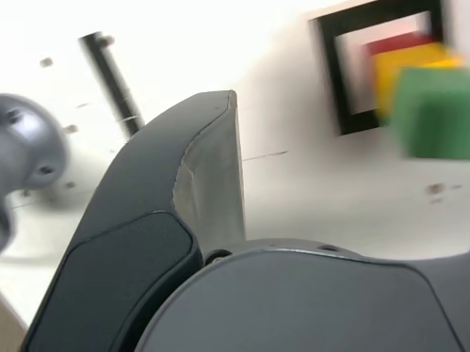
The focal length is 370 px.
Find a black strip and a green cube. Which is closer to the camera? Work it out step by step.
Black strip: pixel (119, 94), depth ≈ 33.1 cm
Green cube: pixel (445, 106), depth ≈ 18.3 cm
Depths: 18.3 < 33.1
Answer: green cube
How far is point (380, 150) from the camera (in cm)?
32.6
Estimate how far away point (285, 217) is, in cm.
37.3
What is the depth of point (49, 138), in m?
0.35
